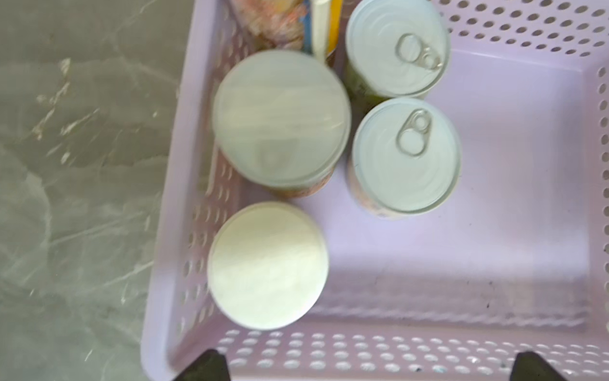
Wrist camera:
Measured from the camera, the point at column 82, row 353 is 26 cm away.
Measured in 3D, the distance from the point at column 598, row 8 to the point at column 387, row 334 is 28 cm.
Of the point at column 550, row 182 and the point at column 283, row 156, the one nearer the lens is the point at column 283, row 156.
